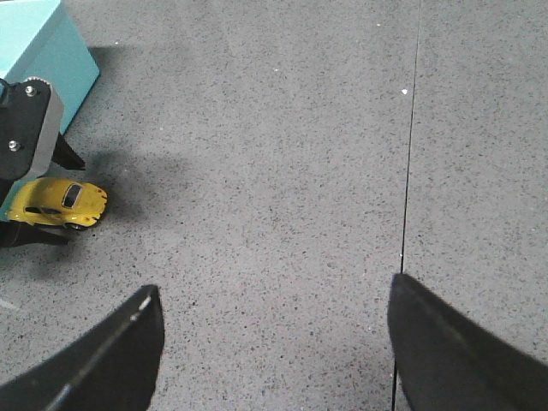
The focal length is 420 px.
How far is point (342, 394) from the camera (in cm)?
29.6
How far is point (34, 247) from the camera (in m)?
0.426
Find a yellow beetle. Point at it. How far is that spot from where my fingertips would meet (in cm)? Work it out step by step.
Where the fingertips would meet: at (282, 311), depth ≈ 11.7 cm
Yellow beetle: at (48, 200), depth ≈ 40.6 cm
Ahead = object depth - fingertip depth = 40.6 - 11.7 = 28.9 cm
Right of the fingertips ≈ -21.6 cm
Down from the fingertips ≈ -2.7 cm
Straight-line distance = sqrt(ahead^2 + right^2 + down^2) = sqrt(28.9^2 + (-21.6)^2 + (-2.7)^2) = 36.2 cm
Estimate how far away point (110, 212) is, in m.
0.430
